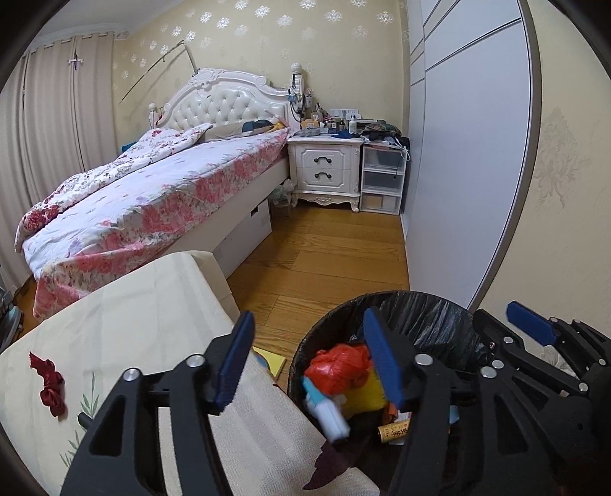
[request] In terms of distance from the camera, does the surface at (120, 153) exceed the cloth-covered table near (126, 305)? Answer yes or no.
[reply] yes
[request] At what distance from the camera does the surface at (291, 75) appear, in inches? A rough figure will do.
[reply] 62 inches
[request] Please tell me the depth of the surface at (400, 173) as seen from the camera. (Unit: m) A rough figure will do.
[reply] 1.52 metres
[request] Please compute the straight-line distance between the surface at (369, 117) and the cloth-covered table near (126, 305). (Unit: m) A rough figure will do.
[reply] 2.03 metres
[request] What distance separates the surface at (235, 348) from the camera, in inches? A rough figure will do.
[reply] 3 inches
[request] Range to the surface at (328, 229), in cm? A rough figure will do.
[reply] 155 centimetres
